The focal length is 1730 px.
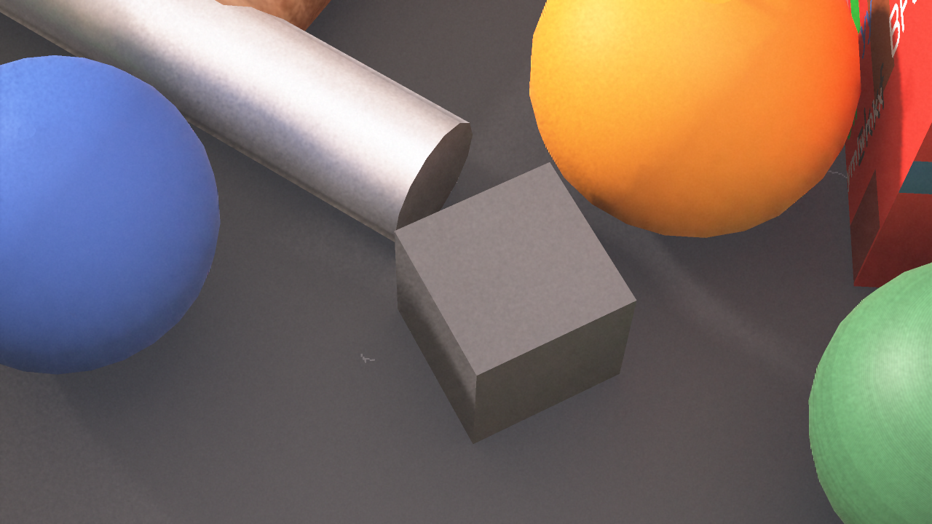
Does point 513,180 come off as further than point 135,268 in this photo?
Yes

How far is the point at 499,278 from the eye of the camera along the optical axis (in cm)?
30.3

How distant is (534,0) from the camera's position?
369mm

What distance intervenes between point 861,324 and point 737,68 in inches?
1.91

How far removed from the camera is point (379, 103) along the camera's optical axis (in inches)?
12.79

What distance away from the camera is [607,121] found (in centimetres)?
30.4

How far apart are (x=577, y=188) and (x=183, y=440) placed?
87 mm

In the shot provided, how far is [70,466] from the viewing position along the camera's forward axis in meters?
0.318

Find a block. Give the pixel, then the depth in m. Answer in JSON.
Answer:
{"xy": [512, 301], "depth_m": 0.301}

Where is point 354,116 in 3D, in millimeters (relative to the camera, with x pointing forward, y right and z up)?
(324, -21, 27)

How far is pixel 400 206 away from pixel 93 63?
0.201 feet

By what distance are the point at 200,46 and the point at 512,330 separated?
86 mm

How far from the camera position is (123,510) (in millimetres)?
315

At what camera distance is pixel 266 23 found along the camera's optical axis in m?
0.335

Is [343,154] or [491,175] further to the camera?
[491,175]

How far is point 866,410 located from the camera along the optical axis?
0.278 metres

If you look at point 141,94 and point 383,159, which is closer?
point 141,94

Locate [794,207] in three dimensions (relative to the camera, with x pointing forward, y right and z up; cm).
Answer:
(34.6, 6.6, 1.1)
